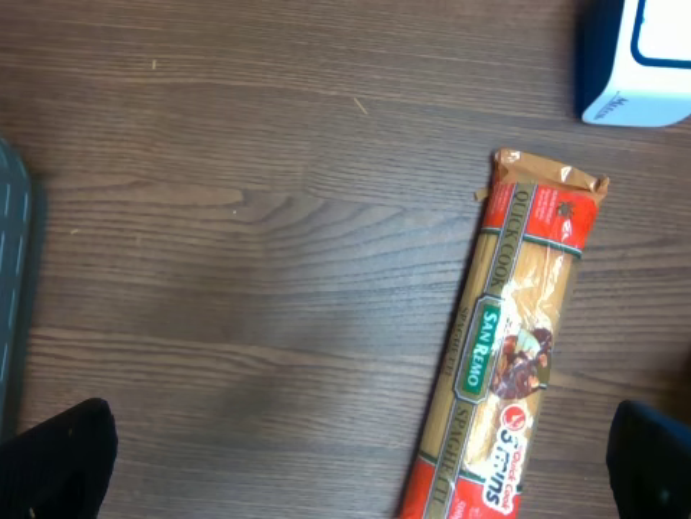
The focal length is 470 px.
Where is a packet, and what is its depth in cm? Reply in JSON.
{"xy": [547, 195], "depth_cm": 35.9}
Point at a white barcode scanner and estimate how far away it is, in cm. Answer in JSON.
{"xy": [652, 42], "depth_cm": 34.5}
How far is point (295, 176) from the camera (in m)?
0.39
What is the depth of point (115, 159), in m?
0.38
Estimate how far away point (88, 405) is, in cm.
8.7
